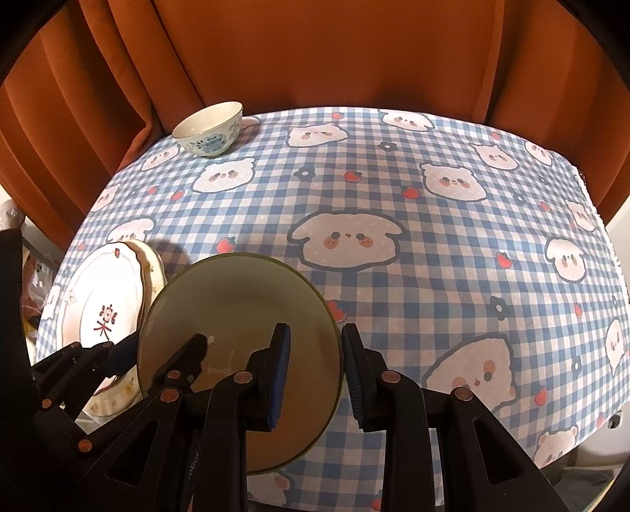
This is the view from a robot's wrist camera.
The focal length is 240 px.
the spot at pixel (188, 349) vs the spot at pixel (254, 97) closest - the spot at pixel (188, 349)
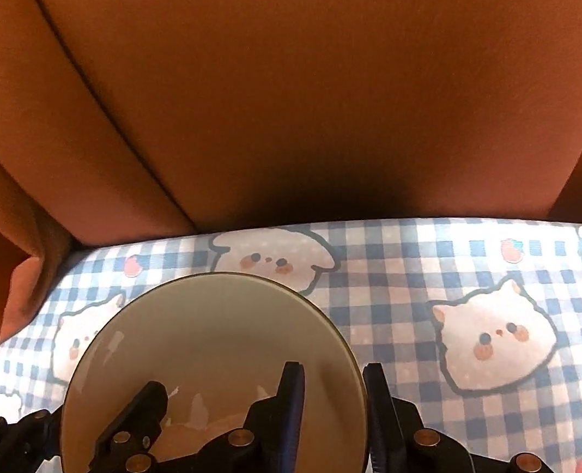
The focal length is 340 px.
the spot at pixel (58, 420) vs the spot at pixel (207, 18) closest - the spot at pixel (58, 420)
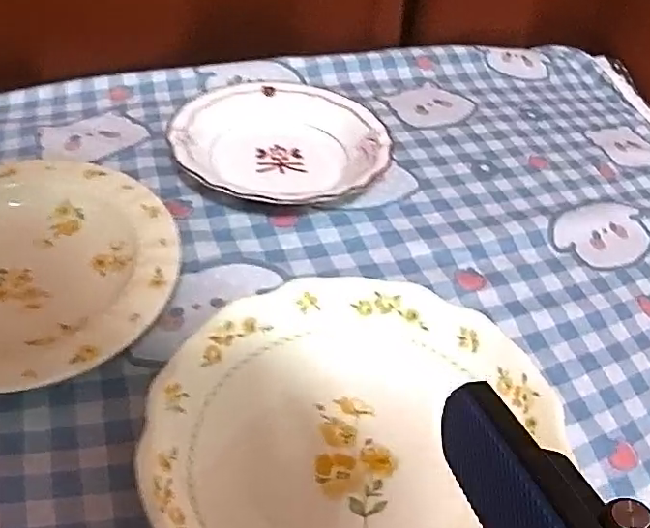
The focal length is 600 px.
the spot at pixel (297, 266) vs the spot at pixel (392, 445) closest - the spot at pixel (392, 445)
